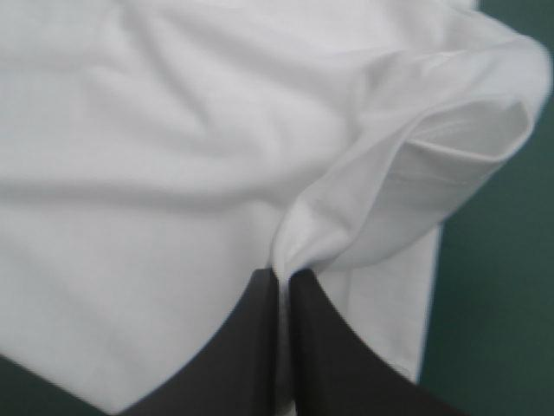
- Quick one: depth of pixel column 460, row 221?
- I'd estimate 19.5 centimetres.
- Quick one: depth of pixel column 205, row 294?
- I'd estimate 22.1 centimetres.
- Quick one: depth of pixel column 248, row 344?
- I'd estimate 8.1 centimetres.
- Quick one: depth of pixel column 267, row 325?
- I'd estimate 8.8 centimetres.
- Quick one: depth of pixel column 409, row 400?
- I'd estimate 6.2 centimetres.
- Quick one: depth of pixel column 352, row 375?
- I'd estimate 7.0 centimetres.
